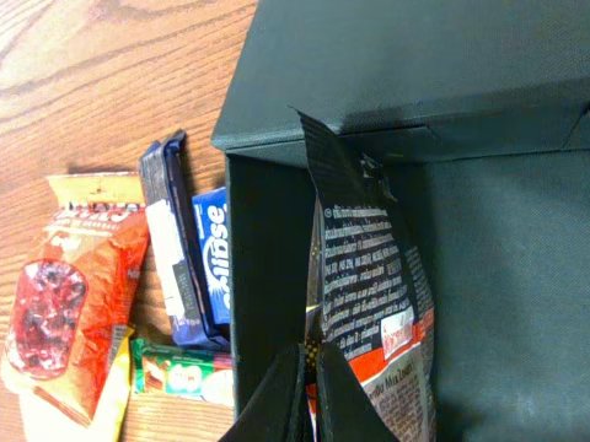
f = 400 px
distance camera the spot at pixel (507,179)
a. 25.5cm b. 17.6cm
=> b.
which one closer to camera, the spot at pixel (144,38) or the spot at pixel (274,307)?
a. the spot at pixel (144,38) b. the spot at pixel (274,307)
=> b.
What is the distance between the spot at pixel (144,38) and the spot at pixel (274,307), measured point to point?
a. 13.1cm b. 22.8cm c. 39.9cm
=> b.
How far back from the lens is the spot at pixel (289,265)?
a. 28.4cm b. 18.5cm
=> b.
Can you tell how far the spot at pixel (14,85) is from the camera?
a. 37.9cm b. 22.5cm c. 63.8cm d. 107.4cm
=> a.
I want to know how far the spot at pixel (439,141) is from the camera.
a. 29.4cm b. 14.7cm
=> b.
